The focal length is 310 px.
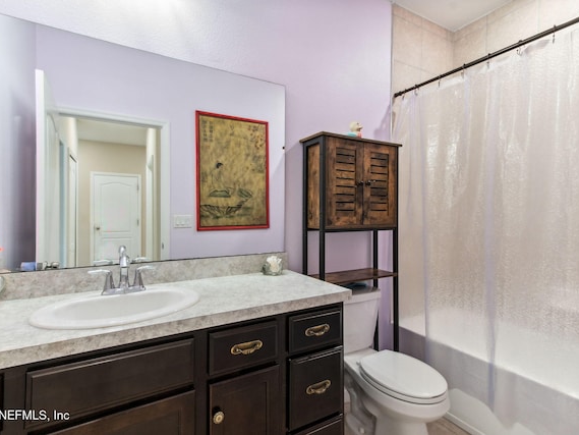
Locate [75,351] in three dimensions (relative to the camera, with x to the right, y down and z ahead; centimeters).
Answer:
(-55, 34, 78)

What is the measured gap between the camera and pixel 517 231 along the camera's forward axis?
1591 millimetres

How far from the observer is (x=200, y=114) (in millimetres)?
1509

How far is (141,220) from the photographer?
138cm

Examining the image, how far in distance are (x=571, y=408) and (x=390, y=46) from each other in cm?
228

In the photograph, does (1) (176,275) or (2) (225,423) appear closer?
(2) (225,423)

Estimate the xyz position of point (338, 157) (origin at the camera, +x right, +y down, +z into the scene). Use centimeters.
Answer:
(26, -32, 166)

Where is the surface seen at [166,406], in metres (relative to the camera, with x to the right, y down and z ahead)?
(-0.36, 0.55, 0.89)

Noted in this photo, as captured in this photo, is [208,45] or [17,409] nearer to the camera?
[17,409]

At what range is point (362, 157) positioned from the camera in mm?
1754

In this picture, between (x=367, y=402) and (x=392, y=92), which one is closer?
(x=367, y=402)

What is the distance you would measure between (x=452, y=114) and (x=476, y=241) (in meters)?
0.77

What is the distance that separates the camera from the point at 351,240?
203cm

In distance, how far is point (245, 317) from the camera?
1029 millimetres

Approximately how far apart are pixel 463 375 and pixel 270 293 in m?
1.33

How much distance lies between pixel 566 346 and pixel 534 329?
0.12 m

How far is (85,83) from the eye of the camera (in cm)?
126

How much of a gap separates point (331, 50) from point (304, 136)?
59 centimetres

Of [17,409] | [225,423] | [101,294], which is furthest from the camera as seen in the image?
[101,294]

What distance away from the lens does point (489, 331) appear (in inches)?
65.7

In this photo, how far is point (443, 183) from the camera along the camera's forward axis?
1.91 metres

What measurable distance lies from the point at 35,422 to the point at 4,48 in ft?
4.20

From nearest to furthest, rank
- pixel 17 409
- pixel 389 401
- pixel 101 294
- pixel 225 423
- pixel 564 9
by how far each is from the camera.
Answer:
pixel 17 409, pixel 225 423, pixel 101 294, pixel 389 401, pixel 564 9
